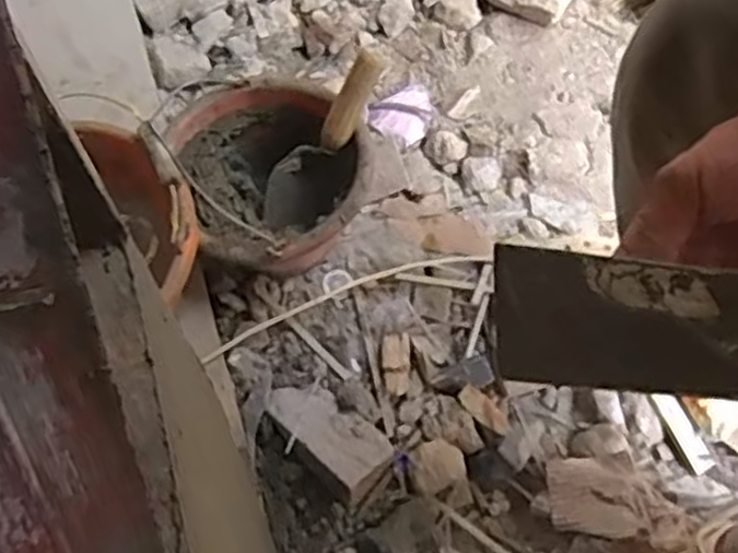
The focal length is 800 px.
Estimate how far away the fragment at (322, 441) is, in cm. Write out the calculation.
Edges: (273, 390), (369, 495)
Real size ≈ 16.3 cm
Size in pixels = √((369 − 273)² + (495 − 390)²) = 142 px
Depth = focal length × real size ÷ size in pixels = 800 × 16.3 ÷ 142 = 91.8 cm
